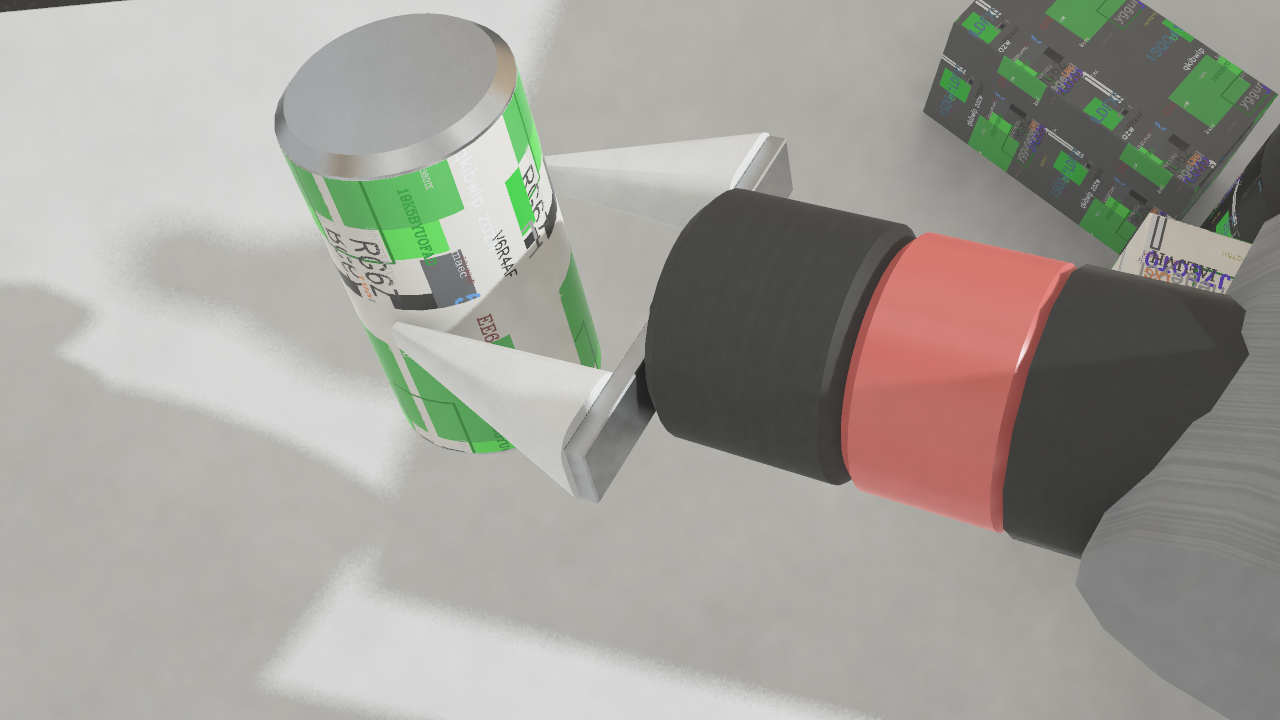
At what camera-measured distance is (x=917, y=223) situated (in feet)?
2.340

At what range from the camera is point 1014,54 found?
2.165ft

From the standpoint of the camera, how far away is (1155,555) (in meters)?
0.309

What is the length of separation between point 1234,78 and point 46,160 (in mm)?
544

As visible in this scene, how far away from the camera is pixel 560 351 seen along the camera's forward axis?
1.467ft

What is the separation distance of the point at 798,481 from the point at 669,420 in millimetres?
285

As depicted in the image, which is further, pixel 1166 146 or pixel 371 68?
pixel 1166 146

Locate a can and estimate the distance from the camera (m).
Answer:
(435, 204), 0.388 m

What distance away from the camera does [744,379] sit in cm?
36.7

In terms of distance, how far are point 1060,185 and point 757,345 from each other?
0.383 metres

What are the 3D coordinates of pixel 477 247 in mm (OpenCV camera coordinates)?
(-43, -30, 403)

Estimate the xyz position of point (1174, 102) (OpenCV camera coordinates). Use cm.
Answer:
(23.0, -11.1, 65.2)

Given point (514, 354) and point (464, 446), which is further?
point (464, 446)

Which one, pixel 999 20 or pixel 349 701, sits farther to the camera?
pixel 999 20

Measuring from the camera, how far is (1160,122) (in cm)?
64.8

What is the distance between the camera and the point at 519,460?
66.7 centimetres

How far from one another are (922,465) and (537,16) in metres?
0.463

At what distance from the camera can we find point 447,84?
1.285 feet
